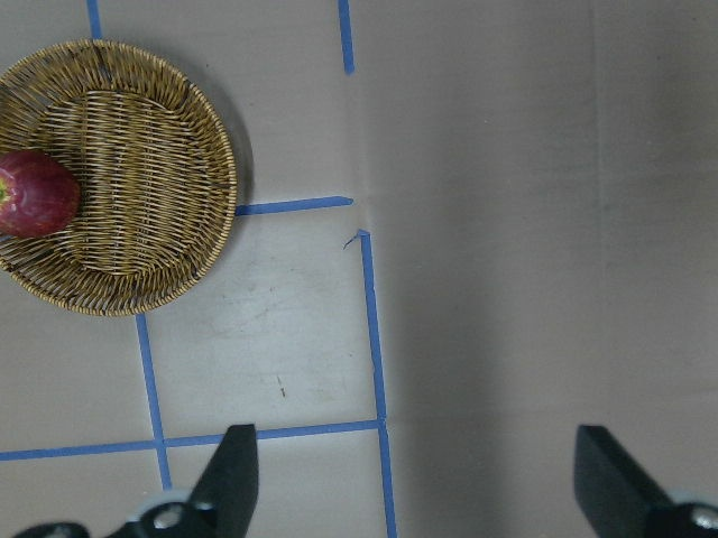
How far is the surface at (394, 21) from me, looking through this camera? [cm] 49.0
How far is the surface at (608, 351) from me, looking through this camera? [cm] 54.6
How far is the surface at (691, 203) from me, looking through this camera? [cm] 52.2
How far is the surface at (691, 330) from me, looking through this camera? [cm] 54.4
How far is the surface at (460, 493) from me, looking through this camera? [cm] 57.0
How far is the surface at (196, 395) from me, looking through this camera? [cm] 54.9
